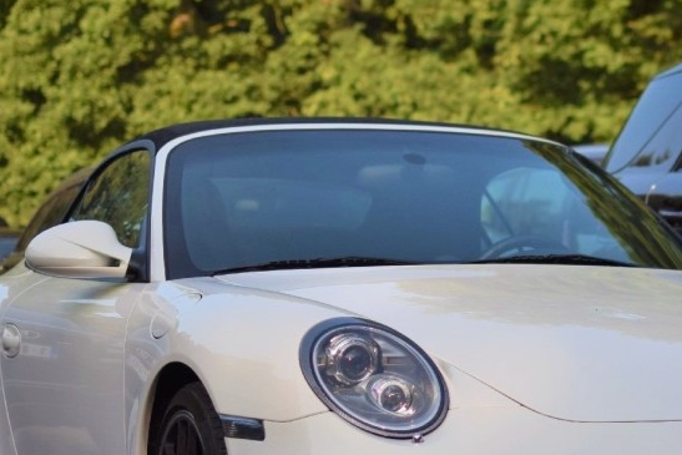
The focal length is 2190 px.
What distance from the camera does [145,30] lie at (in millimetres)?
38093

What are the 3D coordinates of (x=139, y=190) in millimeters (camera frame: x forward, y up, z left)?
(5832, 98, 532)

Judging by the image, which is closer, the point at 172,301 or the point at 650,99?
the point at 172,301

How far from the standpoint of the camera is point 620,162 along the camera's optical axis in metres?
8.73

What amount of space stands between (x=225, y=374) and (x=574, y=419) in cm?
76

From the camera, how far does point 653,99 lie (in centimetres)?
878

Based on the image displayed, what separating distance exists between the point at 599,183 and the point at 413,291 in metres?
1.33

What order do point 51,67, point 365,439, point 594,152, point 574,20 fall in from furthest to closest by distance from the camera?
1. point 51,67
2. point 574,20
3. point 594,152
4. point 365,439

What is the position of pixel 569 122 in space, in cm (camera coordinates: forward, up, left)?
(2936, 141, -306)

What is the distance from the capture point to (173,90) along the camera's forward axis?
38.0 meters

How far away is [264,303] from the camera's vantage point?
4764 millimetres

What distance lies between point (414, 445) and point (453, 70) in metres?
27.9

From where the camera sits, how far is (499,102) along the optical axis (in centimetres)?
3009

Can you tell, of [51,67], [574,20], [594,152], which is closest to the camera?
[594,152]

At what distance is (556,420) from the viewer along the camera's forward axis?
14.2 feet

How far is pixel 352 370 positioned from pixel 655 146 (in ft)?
14.0

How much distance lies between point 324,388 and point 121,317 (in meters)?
1.03

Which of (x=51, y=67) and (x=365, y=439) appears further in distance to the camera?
(x=51, y=67)

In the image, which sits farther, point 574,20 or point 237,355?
point 574,20

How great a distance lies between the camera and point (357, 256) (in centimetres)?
532

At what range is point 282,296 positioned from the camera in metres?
4.84

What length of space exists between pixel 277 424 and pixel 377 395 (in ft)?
0.69

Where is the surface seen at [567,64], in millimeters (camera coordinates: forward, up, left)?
(29328, 2189, -3039)
